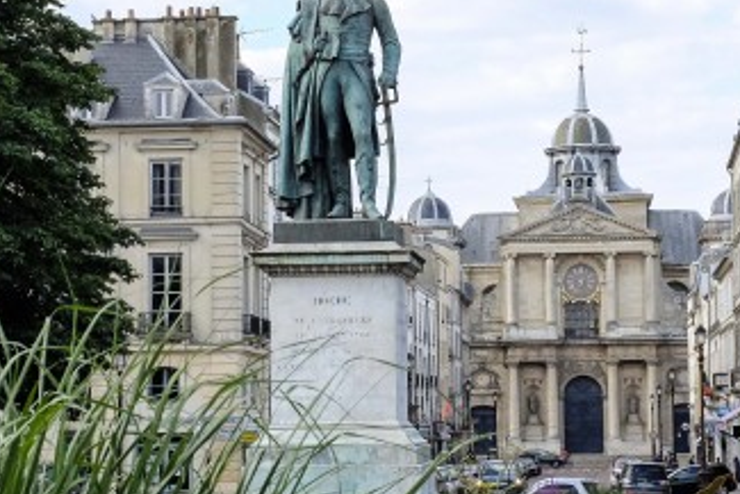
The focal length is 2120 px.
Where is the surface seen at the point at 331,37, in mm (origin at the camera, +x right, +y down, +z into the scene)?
(-318, -1720, 17387)

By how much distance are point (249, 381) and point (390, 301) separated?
12640mm

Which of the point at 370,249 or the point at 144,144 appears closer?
the point at 370,249

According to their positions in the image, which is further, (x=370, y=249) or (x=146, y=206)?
(x=146, y=206)

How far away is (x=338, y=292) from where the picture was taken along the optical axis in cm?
1690

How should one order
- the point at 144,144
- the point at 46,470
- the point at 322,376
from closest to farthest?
the point at 46,470, the point at 322,376, the point at 144,144

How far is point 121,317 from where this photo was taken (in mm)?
4929

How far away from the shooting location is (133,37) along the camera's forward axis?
67317 mm

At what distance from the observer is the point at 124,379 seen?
455cm

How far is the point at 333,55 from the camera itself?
17328 millimetres

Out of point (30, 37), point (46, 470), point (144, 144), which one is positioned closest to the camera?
point (46, 470)

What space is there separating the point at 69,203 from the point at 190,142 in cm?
3224

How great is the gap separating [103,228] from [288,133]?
48.2 ft

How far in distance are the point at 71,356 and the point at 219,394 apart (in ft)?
1.01

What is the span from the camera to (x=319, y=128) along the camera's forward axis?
17.6 m

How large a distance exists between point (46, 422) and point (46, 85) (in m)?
28.2

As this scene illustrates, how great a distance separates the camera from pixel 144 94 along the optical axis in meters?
64.7

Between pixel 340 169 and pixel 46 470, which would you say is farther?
pixel 340 169

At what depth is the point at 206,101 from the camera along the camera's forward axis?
64657 millimetres

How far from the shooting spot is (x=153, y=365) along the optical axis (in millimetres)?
4319

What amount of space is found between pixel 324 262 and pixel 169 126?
4744 cm

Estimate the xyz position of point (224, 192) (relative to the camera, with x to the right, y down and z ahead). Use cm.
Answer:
(-439, -165, 6382)

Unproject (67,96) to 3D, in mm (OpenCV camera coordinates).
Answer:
(-4590, -2277, 32040)
